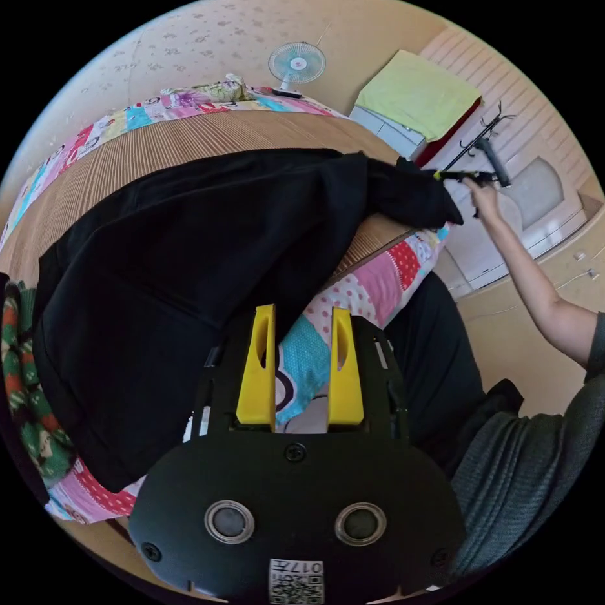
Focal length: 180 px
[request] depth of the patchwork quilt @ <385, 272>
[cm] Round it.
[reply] 33 cm
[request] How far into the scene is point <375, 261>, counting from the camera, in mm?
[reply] 336 mm
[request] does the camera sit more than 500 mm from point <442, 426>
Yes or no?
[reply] no
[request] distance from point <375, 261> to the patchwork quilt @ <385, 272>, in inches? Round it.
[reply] 1 in
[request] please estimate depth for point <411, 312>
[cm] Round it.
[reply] 40 cm
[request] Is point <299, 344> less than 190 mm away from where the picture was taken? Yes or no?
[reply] no
